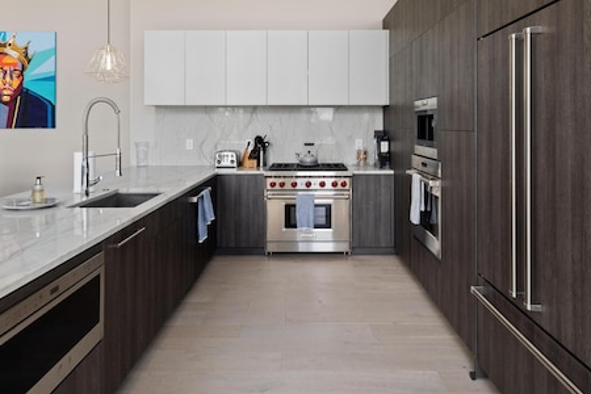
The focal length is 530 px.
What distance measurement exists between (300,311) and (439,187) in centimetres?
128

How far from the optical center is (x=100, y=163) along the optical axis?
5.99 meters

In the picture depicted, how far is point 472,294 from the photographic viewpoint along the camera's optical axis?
106 inches

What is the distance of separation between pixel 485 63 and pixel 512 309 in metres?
1.11

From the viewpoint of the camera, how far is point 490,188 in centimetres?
236

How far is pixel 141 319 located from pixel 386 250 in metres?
2.98

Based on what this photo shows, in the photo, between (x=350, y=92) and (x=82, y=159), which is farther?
(x=350, y=92)

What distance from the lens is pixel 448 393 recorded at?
2.54 m

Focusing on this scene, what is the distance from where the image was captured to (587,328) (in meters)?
1.56

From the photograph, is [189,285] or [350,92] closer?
[189,285]

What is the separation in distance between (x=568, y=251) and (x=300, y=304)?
240 cm

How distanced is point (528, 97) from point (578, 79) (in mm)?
317

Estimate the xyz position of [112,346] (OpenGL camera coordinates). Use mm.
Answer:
(-777, -630, -2305)

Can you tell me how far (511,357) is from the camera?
86.7 inches

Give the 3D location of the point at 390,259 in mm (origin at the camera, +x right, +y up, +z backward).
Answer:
(913, -592, -5043)

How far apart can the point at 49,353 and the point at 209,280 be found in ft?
9.02

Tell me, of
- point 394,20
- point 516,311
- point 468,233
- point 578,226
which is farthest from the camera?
point 394,20

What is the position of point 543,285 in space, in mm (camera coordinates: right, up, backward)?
(876, -312, -1853)

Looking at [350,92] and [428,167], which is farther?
[350,92]

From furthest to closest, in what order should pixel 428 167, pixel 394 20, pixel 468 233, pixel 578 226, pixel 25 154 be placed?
pixel 25 154 → pixel 394 20 → pixel 428 167 → pixel 468 233 → pixel 578 226

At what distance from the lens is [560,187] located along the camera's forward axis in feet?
5.59

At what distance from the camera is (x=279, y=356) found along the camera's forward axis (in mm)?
2963

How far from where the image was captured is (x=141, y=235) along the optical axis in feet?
8.77
